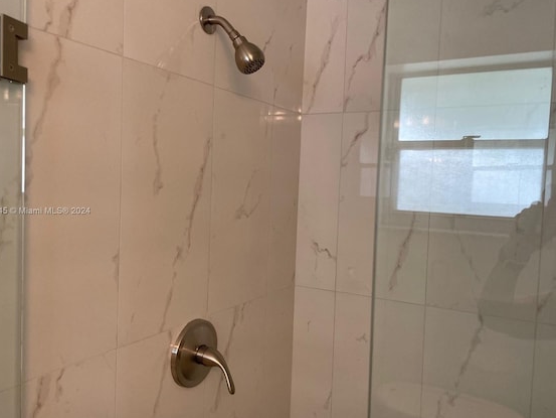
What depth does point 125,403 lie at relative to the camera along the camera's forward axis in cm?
102

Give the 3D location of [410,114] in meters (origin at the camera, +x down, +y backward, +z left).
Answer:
(-0.26, -1.25, -0.37)

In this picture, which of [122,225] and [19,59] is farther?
[122,225]

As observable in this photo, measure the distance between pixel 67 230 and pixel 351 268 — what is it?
3.31ft

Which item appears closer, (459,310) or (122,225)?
(122,225)

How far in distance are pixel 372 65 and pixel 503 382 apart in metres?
1.05

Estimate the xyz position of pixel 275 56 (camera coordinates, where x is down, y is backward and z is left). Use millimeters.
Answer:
(-505, -1510, 6)

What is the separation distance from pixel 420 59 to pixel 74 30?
0.87 m

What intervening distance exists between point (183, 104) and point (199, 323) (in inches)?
22.6

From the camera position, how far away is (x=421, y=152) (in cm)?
125

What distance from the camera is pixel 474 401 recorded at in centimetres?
125

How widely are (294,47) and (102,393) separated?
4.04 feet

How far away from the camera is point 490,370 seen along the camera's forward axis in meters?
1.23

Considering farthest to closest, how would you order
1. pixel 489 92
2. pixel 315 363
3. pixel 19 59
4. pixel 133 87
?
pixel 315 363, pixel 489 92, pixel 133 87, pixel 19 59

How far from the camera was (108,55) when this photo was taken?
0.93m

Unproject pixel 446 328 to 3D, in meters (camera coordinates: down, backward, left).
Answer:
(0.34, -1.28, -0.48)

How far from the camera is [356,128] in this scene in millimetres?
1587

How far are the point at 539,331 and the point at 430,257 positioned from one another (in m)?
0.33

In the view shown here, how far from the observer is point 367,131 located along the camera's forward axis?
1566 mm

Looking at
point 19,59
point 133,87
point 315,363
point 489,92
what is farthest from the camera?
point 315,363

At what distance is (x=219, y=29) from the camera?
1.22 meters

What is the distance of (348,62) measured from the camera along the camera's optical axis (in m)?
1.59

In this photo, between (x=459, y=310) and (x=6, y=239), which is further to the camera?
(x=459, y=310)
